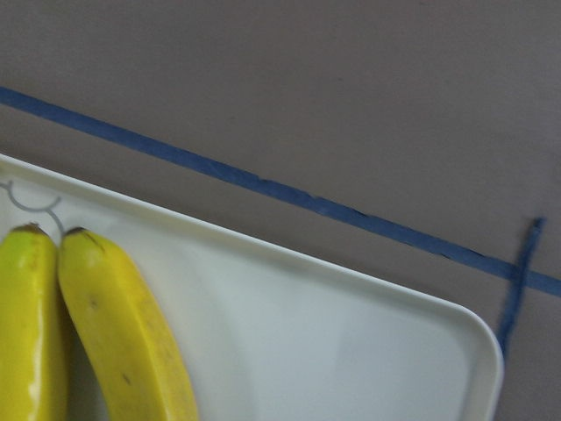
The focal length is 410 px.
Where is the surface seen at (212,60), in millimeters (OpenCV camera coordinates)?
(-43, -95, 255)

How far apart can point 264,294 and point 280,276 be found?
0.014m

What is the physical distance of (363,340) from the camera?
228mm

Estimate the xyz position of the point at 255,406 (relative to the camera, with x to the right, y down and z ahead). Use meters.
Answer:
(-0.014, 0.104, 0.219)

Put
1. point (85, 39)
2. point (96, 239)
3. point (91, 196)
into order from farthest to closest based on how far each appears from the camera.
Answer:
point (85, 39), point (91, 196), point (96, 239)

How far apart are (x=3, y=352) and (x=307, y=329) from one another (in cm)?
14.7

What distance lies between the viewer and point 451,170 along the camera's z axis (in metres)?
0.252

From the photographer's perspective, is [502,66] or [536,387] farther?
[502,66]

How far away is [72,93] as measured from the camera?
0.804 ft

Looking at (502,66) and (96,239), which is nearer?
(96,239)

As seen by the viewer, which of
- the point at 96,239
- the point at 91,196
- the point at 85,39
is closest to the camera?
the point at 96,239

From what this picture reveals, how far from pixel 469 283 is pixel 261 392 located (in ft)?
0.443

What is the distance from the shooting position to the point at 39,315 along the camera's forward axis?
0.622ft

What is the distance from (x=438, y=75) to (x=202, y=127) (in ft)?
0.506

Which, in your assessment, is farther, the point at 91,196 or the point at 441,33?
the point at 441,33

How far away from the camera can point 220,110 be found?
0.249 metres

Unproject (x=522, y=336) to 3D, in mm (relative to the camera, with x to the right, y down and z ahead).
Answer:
(141, 72, 237)

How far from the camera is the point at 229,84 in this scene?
0.829ft

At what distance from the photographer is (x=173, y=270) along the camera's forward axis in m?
0.229

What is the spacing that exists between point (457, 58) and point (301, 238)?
0.515ft

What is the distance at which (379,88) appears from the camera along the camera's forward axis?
0.848ft

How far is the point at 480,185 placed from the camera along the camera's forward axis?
0.251 m

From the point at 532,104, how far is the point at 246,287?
216 mm
